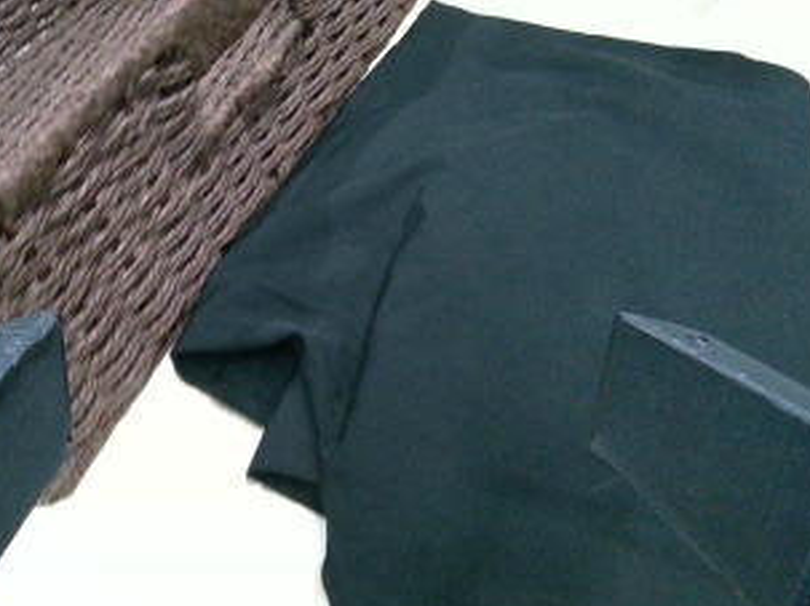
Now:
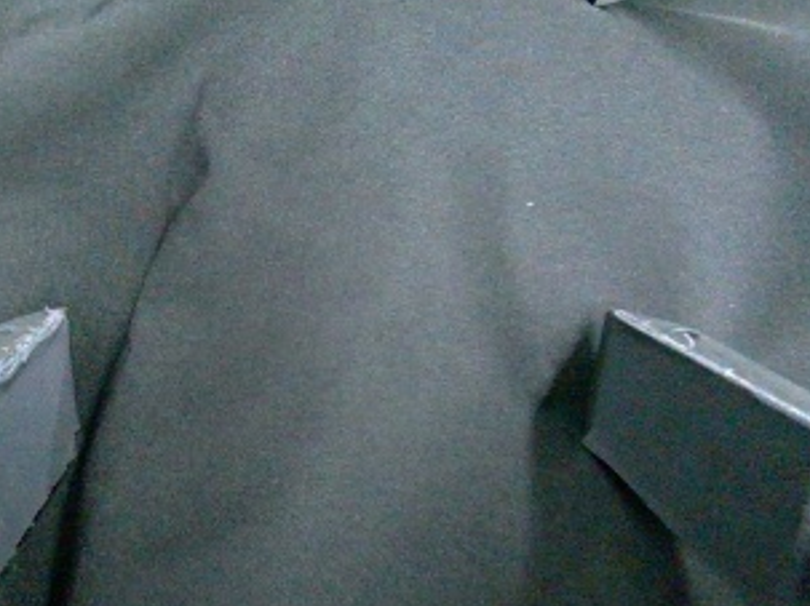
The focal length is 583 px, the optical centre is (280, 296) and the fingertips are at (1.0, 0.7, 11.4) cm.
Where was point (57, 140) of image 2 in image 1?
[366, 208]
